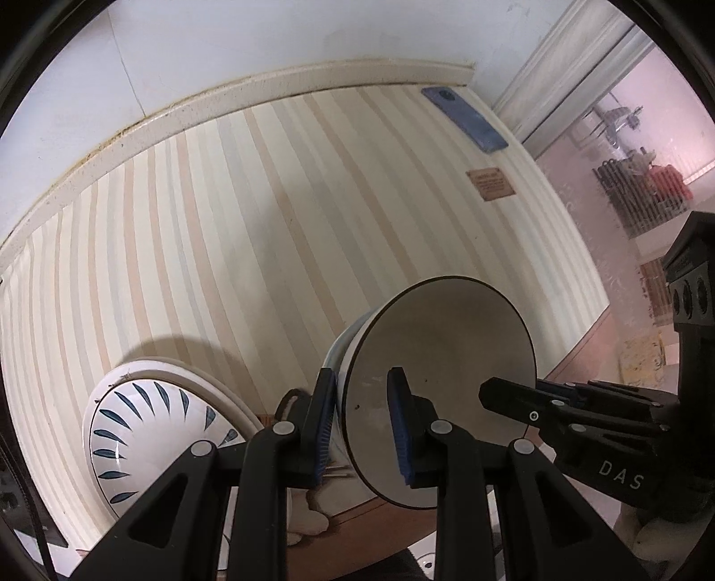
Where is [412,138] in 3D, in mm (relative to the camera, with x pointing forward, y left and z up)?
(315, -72, 219)

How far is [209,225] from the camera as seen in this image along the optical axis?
0.790ft

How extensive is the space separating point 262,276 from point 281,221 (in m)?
0.059

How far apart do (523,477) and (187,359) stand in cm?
25.5

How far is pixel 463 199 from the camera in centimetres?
30.4

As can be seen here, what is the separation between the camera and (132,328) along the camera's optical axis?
0.667 ft

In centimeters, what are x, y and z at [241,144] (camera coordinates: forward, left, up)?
(26.8, 14.1, 19.0)

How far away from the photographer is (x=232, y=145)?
0.873 ft

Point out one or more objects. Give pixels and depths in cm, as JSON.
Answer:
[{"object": "striped tabletop", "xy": [250, 232], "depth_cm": 24.7}, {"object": "white black-rimmed ceramic bowl", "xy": [440, 384], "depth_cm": 14.9}, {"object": "blue-leaf patterned plate", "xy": [148, 429], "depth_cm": 17.3}]

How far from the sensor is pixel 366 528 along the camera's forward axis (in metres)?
0.203

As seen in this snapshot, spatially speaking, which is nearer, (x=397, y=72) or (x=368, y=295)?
(x=368, y=295)

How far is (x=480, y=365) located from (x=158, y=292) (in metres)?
0.281

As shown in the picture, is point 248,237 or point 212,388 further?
point 248,237

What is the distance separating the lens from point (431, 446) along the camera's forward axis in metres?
0.072

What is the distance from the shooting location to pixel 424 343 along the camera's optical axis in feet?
0.495

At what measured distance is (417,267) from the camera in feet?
0.888

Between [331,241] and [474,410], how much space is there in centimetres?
19.4

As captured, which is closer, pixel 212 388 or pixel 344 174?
pixel 212 388
